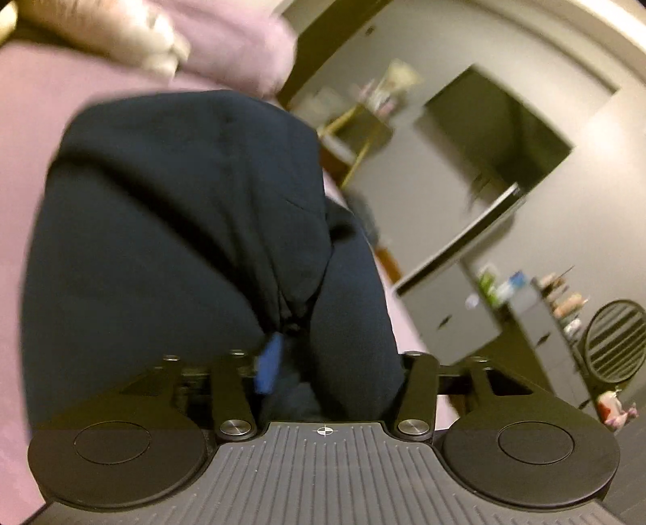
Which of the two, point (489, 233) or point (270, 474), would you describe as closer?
point (270, 474)

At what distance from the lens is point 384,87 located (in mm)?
1843

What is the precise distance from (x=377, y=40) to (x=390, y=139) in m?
1.228

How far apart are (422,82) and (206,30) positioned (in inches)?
77.58

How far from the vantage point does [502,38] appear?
1525mm

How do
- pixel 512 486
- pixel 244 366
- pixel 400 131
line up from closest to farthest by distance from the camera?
1. pixel 512 486
2. pixel 244 366
3. pixel 400 131

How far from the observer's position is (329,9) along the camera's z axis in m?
2.761

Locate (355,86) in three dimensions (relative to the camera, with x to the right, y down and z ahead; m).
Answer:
(0.283, -1.654, 2.405)

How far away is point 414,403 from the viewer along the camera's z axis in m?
0.071

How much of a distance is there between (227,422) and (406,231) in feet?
6.765

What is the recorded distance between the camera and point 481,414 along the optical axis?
6.0 cm

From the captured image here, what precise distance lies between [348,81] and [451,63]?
1027 millimetres

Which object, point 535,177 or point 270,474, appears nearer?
point 270,474

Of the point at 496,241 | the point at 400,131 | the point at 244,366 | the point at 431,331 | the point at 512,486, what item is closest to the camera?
the point at 512,486

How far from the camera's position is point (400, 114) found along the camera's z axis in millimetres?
2082

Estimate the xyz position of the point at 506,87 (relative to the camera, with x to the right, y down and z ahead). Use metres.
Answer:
(1.231, -1.213, 1.498)

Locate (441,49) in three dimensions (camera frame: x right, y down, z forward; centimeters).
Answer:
(95.6, -178.9, 186.2)

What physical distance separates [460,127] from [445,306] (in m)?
1.213

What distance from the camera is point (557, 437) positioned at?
0.045m

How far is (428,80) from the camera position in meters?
1.933

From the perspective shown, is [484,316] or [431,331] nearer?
[484,316]

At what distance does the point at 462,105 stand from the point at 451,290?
1308 millimetres

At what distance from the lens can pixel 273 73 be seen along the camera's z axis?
72.8 cm
